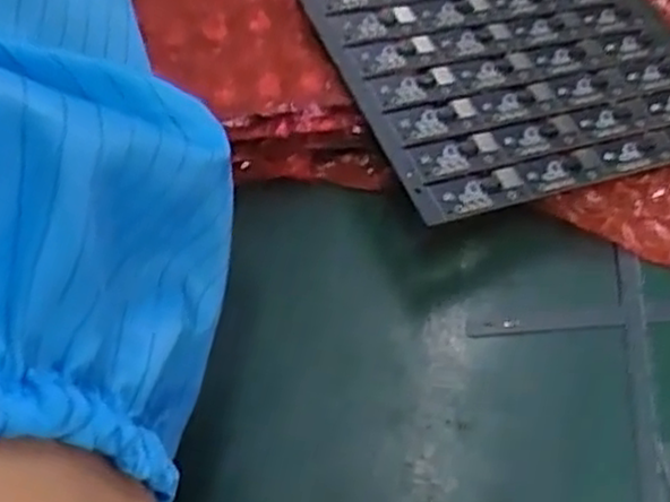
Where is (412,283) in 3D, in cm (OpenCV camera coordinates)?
(2.0, 0.8, 21.6)

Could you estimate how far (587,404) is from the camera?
0.197 m

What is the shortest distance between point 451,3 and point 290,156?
6.6cm

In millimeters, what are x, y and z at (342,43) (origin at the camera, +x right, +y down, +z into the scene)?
(2, -55, 228)

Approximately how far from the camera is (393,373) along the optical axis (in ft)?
0.673

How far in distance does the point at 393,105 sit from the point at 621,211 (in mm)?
66

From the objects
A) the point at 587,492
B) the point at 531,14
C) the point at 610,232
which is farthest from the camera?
the point at 531,14

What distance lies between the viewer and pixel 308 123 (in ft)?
0.742

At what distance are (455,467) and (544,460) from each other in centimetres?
2.1

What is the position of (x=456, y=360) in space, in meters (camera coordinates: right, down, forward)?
(0.030, 0.027, 0.206)

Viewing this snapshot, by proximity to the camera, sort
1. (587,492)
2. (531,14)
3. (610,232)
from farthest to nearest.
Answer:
1. (531,14)
2. (610,232)
3. (587,492)

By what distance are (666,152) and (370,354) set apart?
100mm

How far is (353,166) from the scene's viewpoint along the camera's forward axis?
0.235 m

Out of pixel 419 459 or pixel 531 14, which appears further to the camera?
pixel 531 14

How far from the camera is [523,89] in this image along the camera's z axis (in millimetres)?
232

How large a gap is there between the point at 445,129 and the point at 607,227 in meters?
0.049

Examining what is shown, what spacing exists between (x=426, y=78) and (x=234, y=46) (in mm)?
57

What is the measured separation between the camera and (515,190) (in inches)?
8.24

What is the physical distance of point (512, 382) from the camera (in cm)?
20.2

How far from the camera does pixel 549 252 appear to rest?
8.59 inches

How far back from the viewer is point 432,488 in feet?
0.623

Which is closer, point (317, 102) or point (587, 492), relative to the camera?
point (587, 492)
